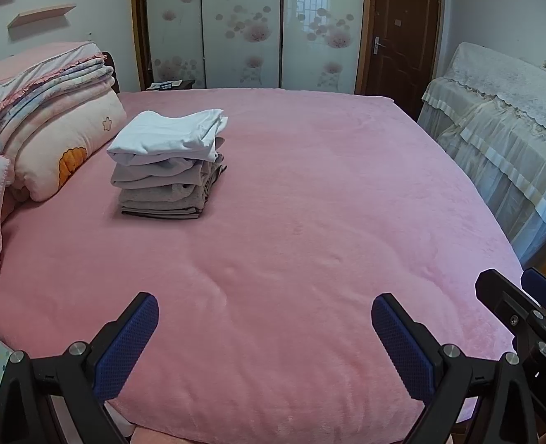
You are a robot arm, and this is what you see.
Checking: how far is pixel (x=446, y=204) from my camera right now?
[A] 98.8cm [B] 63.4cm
[B]

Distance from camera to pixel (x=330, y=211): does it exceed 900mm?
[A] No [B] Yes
[A]

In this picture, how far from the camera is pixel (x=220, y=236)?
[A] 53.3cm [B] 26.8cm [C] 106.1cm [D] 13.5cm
[A]

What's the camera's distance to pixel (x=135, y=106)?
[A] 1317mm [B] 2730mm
[A]

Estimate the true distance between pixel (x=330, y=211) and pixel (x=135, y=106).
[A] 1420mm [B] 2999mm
[A]

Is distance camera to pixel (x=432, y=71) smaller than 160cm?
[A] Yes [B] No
[B]

